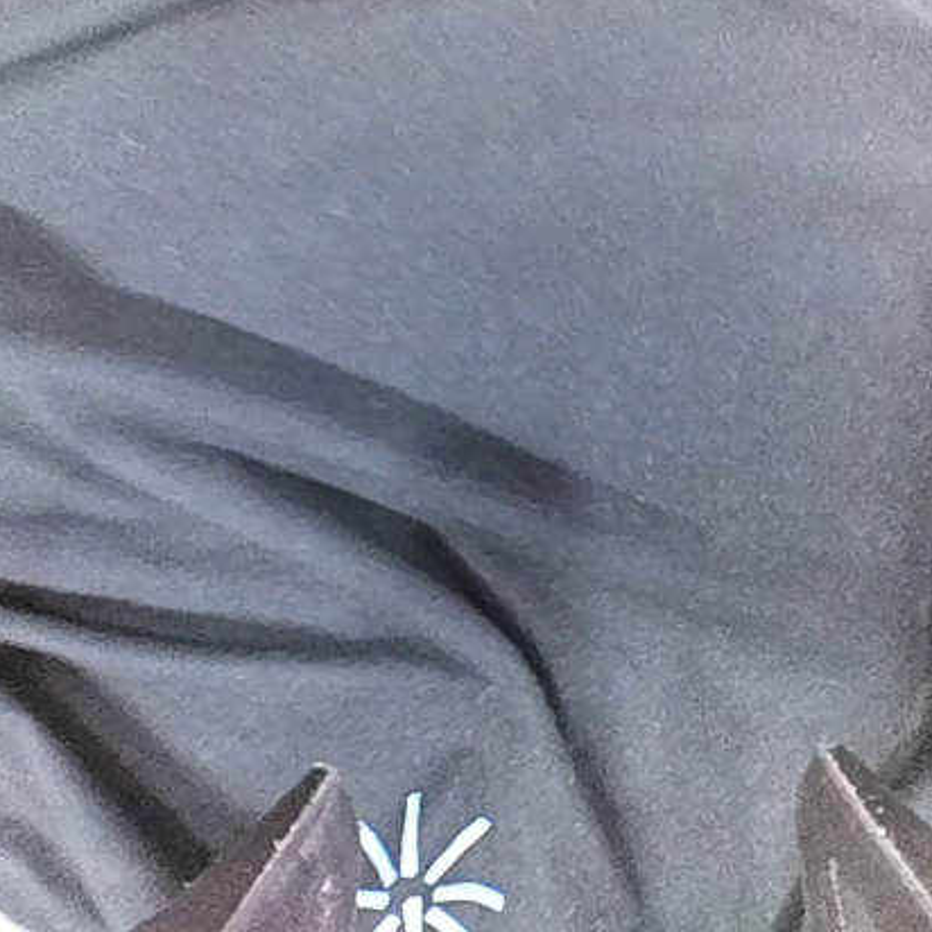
Q: in the gripper frame, how should the end effector translate to align with the starburst @ (x=417, y=881)? -> left 3.8 centimetres, then down 8.8 centimetres
Along the gripper's axis, how far is the starburst @ (x=417, y=881) ahead of the jaws? -> about 3.4 centimetres
